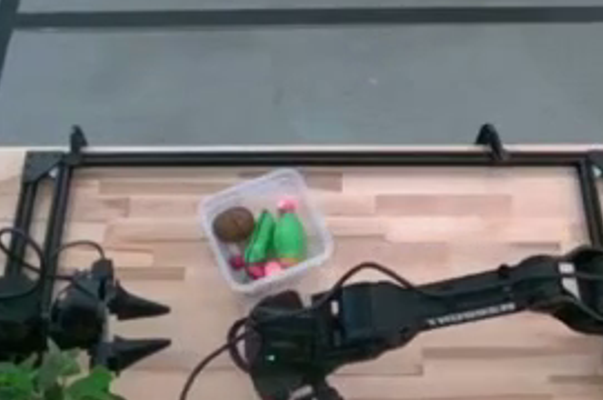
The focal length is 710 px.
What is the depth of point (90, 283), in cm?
85.9
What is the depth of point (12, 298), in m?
0.81
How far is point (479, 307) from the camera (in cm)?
70.6
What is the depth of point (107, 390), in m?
0.86
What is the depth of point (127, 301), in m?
0.93
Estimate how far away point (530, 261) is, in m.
0.70
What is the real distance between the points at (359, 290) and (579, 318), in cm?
22.2
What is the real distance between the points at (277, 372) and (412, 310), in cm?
20.3
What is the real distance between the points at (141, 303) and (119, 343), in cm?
7.6
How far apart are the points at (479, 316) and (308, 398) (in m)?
0.28
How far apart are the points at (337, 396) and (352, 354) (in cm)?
15.8
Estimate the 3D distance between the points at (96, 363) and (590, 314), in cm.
55.7
